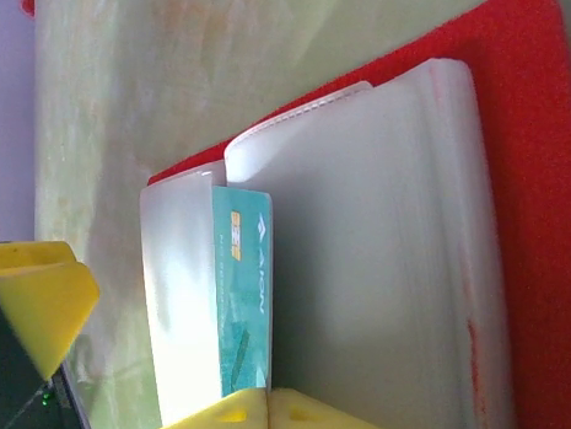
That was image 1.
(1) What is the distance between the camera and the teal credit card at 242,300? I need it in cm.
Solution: The teal credit card at 242,300 sits about 11.1 cm away.
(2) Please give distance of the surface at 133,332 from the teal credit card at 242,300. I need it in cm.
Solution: ~13.8 cm
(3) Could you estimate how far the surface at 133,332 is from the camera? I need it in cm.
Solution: 22.7 cm or so.
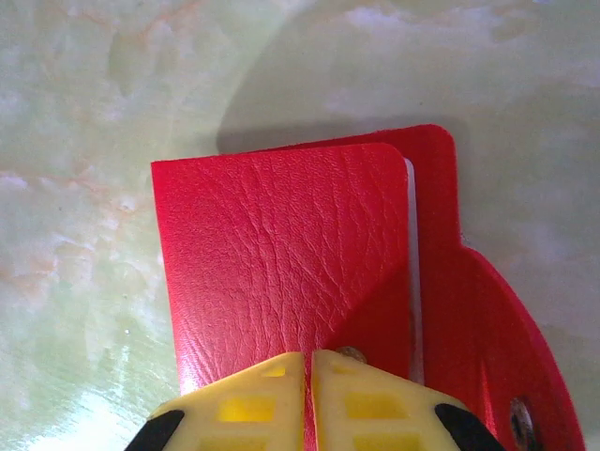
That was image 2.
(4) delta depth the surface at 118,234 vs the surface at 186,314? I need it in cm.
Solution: About 2.6 cm.
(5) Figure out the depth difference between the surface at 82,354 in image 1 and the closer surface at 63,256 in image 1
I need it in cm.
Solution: 8.5 cm more distance.
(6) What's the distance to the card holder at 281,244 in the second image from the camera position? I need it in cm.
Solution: Somewhere near 9.2 cm.
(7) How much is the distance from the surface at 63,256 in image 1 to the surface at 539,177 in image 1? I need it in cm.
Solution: It's about 23.9 cm.
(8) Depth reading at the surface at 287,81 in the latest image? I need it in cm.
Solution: 10.2 cm, roughly.
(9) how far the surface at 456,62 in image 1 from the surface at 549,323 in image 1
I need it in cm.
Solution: Roughly 3.9 cm in a straight line.
